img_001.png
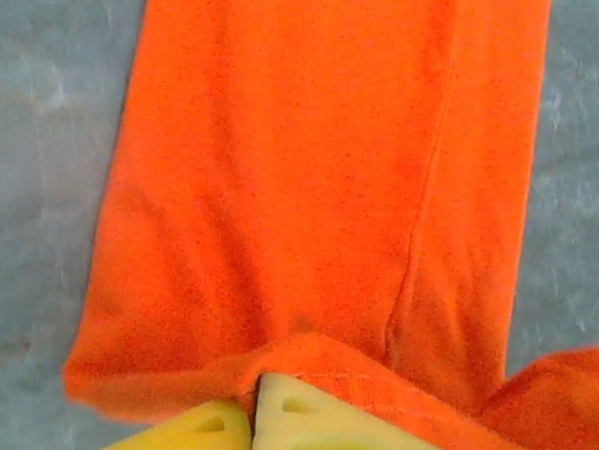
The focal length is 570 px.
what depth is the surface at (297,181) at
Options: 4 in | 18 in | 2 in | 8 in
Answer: 8 in
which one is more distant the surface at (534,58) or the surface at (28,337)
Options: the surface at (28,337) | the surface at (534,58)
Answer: the surface at (534,58)
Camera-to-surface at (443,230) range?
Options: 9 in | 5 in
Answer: 9 in
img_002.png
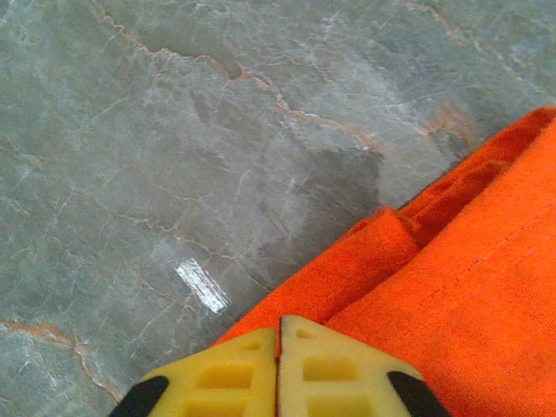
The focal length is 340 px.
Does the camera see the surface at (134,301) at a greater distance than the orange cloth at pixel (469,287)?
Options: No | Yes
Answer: Yes
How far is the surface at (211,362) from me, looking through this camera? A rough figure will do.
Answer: 3 in
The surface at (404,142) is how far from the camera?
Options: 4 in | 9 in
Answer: 4 in
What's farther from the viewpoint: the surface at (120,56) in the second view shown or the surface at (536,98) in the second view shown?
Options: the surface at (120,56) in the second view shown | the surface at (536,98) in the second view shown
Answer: the surface at (120,56) in the second view shown
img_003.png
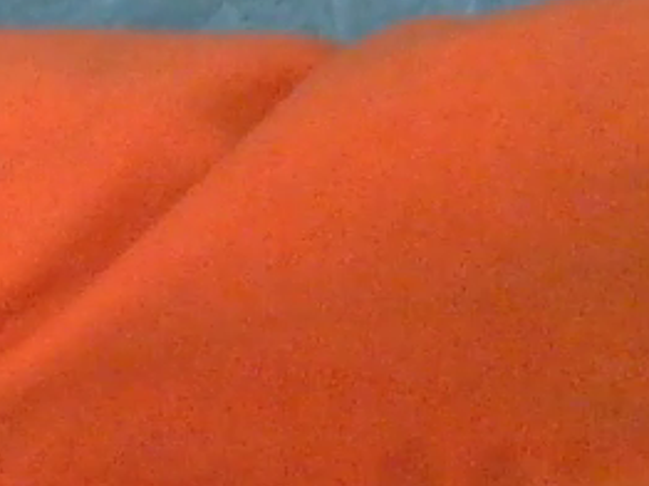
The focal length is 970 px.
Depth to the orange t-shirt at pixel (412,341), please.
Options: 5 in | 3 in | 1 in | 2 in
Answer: 5 in
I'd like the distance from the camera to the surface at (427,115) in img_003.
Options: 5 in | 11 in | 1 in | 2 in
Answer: 5 in
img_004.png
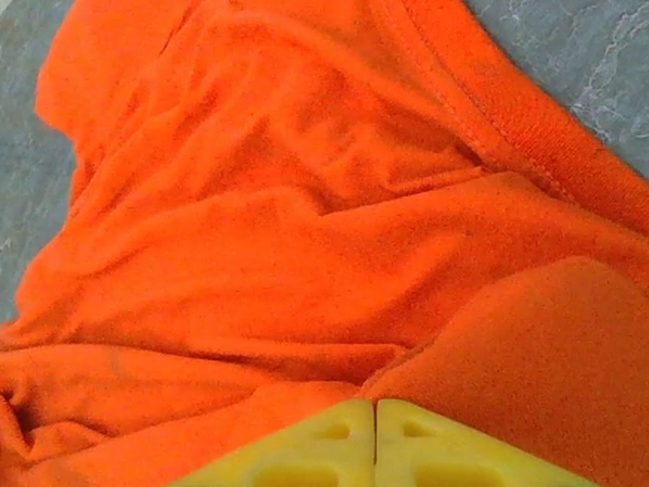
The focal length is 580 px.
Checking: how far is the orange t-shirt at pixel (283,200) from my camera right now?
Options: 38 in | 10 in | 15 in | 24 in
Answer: 10 in
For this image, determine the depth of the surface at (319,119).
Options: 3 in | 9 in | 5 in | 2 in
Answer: 9 in
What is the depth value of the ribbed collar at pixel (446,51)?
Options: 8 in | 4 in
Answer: 8 in
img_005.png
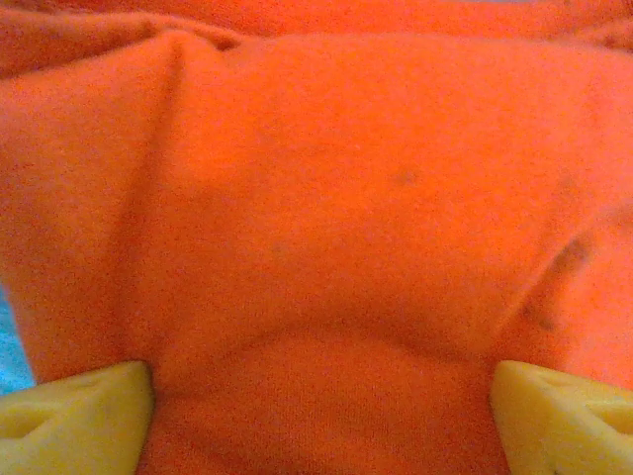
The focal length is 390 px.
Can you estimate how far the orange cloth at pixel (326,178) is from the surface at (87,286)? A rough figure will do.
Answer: 2 in
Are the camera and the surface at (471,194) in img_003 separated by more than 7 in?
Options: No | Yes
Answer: No
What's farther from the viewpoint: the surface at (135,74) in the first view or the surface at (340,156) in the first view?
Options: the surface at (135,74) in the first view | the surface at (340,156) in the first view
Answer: the surface at (340,156) in the first view
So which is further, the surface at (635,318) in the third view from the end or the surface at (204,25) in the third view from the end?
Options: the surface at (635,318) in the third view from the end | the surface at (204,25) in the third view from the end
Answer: the surface at (204,25) in the third view from the end
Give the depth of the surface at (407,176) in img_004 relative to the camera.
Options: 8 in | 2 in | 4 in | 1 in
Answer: 8 in
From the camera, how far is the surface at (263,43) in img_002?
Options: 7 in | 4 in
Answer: 4 in
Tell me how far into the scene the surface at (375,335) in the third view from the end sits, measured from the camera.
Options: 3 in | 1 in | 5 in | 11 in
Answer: 5 in
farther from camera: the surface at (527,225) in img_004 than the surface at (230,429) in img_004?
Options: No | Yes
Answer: No
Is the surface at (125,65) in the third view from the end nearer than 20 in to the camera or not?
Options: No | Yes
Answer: Yes
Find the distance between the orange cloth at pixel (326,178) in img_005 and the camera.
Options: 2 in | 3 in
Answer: 3 in
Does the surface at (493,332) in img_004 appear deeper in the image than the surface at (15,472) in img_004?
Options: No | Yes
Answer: No
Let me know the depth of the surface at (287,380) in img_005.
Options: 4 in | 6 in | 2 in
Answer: 4 in
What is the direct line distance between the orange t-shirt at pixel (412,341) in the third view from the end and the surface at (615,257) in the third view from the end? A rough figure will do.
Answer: 1 in
